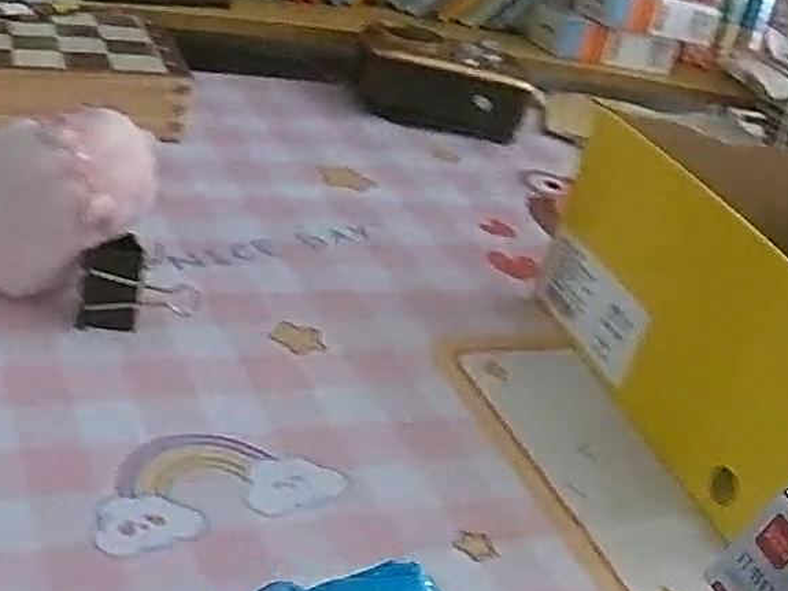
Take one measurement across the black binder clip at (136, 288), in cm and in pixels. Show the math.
Actual size ~ 4.0 cm
Opposite edges: (133, 329), (140, 242)
Size in pixels = sqrt((140 - 133)**2 + (329 - 242)**2) = 87 px
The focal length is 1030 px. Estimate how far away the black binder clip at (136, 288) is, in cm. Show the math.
Distance from the camera = focal length * actual size / size in pixels = 1030 * 4.0 / 87 = 47.4 cm
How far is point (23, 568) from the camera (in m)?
0.331
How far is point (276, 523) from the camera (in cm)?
37.7
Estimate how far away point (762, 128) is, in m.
0.967
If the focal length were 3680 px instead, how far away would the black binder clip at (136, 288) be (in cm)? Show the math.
Distance from the camera = focal length * actual size / size in pixels = 3680 * 4.0 / 87 = 169.2 cm
